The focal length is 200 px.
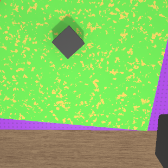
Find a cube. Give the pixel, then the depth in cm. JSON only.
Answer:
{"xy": [68, 42], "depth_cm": 32.3}

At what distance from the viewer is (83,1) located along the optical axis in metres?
0.340

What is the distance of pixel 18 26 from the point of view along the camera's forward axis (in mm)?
345

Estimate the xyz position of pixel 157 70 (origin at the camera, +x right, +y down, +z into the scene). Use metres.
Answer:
(0.137, -0.026, 0.388)

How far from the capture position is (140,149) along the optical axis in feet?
4.738

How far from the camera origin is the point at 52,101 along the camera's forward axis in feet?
1.290

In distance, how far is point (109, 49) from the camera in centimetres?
36.9

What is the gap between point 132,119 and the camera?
41.6 centimetres

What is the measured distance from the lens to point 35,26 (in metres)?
0.347

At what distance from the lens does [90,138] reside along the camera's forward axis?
1.393m
